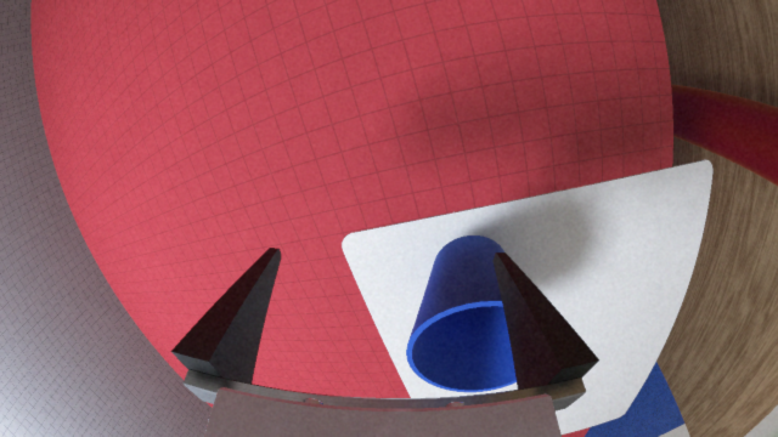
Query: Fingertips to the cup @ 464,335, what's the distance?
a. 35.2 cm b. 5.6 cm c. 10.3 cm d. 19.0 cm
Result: c
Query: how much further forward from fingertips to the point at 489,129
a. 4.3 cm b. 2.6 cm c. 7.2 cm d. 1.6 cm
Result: c
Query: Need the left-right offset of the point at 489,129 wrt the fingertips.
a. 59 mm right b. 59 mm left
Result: a
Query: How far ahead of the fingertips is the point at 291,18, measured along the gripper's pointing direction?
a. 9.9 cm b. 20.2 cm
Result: a
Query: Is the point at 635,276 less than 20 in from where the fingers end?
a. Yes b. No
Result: a
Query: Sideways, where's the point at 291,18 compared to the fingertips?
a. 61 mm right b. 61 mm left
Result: b
